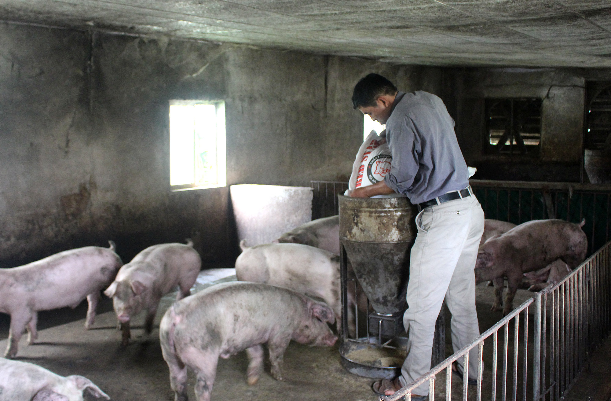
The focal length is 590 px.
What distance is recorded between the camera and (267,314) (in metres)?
3.74

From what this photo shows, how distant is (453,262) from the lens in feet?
10.9

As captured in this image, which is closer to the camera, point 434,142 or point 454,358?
point 454,358

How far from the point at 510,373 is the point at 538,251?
1.68 metres

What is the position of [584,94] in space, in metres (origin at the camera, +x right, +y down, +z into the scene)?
(5.08, -1.92, 10.66)

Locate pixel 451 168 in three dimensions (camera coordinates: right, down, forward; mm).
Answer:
(821, -180, 3303)

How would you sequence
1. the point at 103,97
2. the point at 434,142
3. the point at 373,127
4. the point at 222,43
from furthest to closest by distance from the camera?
the point at 373,127 → the point at 222,43 → the point at 103,97 → the point at 434,142

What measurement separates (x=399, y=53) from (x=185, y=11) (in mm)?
4337

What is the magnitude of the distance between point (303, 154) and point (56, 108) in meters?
3.97

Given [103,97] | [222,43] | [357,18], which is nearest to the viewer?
[357,18]

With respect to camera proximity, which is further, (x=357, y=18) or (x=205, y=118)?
(x=205, y=118)

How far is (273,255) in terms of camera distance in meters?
4.84

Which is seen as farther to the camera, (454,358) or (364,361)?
(364,361)

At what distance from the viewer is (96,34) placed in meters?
6.17

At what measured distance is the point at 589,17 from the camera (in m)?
4.47

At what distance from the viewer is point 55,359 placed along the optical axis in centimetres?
442

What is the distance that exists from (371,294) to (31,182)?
381cm

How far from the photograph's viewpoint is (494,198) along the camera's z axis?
8.20m

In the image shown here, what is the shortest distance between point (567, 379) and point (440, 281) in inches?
40.1

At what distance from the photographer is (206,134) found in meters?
7.68

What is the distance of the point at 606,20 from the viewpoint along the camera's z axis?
15.1 ft

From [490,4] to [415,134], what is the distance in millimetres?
1429

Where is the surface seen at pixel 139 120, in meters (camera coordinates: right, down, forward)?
(-1.90, -0.92, 6.69)
